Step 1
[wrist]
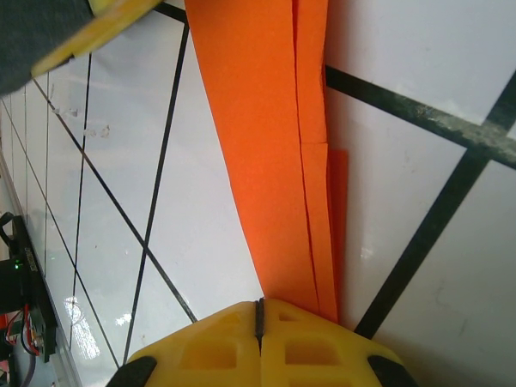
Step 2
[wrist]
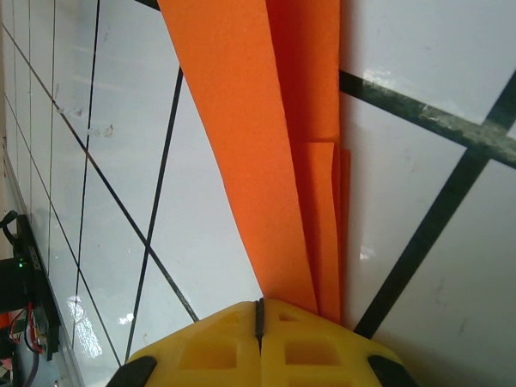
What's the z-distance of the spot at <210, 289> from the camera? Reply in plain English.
The spot at <210, 289> has a depth from the camera of 12.2 centimeters.
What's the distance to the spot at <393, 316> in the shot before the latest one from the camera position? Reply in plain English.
The z-distance from the camera to the spot at <393, 316> in the shot before the latest one is 7.0 centimeters.
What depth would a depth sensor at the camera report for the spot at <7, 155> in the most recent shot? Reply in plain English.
The spot at <7, 155> in the most recent shot lies at roughly 56.3 centimeters from the camera.
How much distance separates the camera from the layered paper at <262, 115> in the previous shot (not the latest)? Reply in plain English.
From the lens, the layered paper at <262, 115> in the previous shot (not the latest) is about 8.9 centimeters away.
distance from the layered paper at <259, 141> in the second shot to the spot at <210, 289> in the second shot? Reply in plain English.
The straight-line distance between the layered paper at <259, 141> in the second shot and the spot at <210, 289> in the second shot is 6.1 centimeters.
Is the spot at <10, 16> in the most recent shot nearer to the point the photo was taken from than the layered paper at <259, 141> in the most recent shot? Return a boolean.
False
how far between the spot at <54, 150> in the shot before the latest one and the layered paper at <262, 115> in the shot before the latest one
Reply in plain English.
The distance of the spot at <54, 150> in the shot before the latest one from the layered paper at <262, 115> in the shot before the latest one is about 25.6 centimeters.
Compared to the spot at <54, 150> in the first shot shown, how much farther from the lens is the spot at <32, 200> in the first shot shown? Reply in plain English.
Seen from the camera, the spot at <32, 200> in the first shot shown lies further off than the spot at <54, 150> in the first shot shown by about 10.5 centimeters.
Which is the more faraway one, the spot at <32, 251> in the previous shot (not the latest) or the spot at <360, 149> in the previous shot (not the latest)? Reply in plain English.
Of the two, the spot at <32, 251> in the previous shot (not the latest) and the spot at <360, 149> in the previous shot (not the latest), the farther is the spot at <32, 251> in the previous shot (not the latest).
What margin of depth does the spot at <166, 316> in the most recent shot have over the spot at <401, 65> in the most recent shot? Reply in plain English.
Compared with the spot at <401, 65> in the most recent shot, the spot at <166, 316> in the most recent shot is farther from the lens by 8.6 centimeters.
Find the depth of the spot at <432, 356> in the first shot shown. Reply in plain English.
Looking through the camera, the spot at <432, 356> in the first shot shown is about 6.5 centimeters away.
